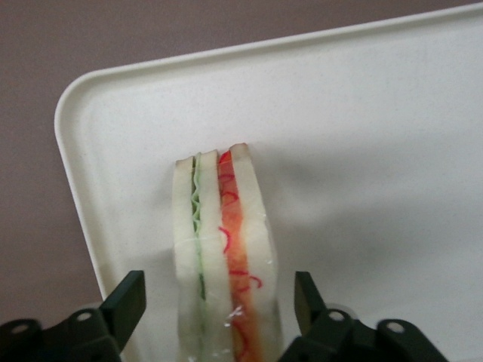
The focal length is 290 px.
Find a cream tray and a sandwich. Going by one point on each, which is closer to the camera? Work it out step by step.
Cream tray: at (362, 136), depth ≈ 18.9 cm
Sandwich: at (223, 241), depth ≈ 14.1 cm
Compare the depths: 14.1 < 18.9
Closer to the camera: sandwich
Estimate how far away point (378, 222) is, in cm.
20.0
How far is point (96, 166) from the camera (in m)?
0.188
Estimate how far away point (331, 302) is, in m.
0.210
